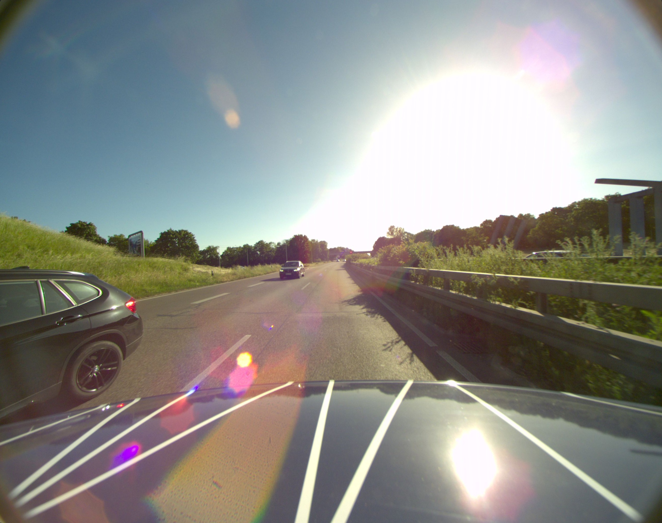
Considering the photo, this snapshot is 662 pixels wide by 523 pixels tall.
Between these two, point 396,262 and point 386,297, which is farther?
point 396,262

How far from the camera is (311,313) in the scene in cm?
740

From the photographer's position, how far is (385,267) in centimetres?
1180

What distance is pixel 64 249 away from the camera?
1831cm

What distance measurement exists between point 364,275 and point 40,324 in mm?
18141

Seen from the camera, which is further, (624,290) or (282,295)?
(282,295)

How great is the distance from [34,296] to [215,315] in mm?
5349

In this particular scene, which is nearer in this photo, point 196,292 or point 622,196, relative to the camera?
point 196,292

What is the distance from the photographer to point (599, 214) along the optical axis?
67.3 metres

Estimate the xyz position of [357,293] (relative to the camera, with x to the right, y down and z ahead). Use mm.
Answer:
(1234, 1435, 11340)

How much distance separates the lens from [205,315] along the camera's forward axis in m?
7.55

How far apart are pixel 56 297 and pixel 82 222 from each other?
290 ft

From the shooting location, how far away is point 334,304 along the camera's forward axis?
878 centimetres

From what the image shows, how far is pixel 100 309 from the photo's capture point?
2970 mm

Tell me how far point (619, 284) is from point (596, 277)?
9.9 inches

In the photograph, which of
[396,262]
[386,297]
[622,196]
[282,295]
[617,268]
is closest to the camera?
[617,268]

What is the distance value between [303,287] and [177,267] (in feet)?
44.5

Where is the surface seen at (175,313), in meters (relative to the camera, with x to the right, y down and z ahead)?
(-5.35, 1.67, 7.91)

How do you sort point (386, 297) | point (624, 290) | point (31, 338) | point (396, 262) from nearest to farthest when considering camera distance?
point (31, 338) < point (624, 290) < point (386, 297) < point (396, 262)

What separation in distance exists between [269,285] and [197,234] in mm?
74145

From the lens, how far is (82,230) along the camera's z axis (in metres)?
61.4

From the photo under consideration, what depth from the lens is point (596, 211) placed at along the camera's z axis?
68.7 m

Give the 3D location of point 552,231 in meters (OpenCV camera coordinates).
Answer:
(74.33, -10.91, 78.52)
